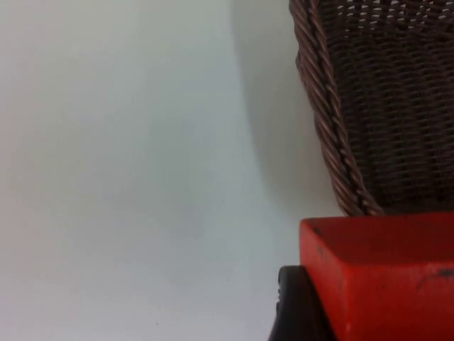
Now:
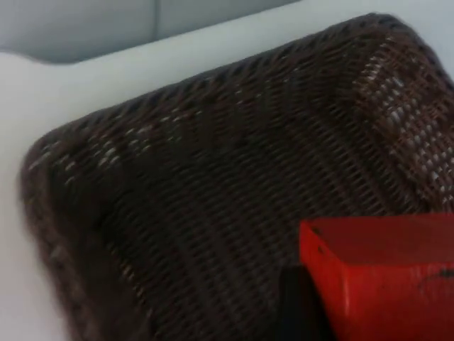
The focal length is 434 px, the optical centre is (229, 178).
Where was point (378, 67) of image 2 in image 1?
out of view
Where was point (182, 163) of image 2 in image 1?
[393, 35]
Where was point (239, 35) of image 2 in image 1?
out of view
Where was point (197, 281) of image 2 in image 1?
[385, 132]
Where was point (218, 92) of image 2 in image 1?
out of view
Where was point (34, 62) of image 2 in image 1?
out of view
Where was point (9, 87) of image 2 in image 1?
out of view
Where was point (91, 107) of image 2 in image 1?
out of view
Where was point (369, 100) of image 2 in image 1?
out of view
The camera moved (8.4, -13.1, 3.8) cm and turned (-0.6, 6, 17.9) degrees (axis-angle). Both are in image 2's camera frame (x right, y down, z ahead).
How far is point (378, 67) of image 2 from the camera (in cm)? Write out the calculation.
Match in image 1: out of view, so can't triangulate
Depth ≈ 33.1 cm
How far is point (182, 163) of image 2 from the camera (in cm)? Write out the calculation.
Match in image 1: (393, 35)
Lens distortion: small
With the camera's turn undone = (393, 35) rotated by (0.6, -6, -17.9) degrees = (294, -2)
Disparity in y = -2 - 163 = -165 px
Pixels from centre = -2 - 178 = -180 px
Depth = (focal length × move down - pixels from centre × move ahead) / disparity = (434 × (-13.1) - (-180) × 3.8) / (-165) = (-5685.4 - (-684)) / (-165) = -5001.4 / (-165) = 30.3 cm
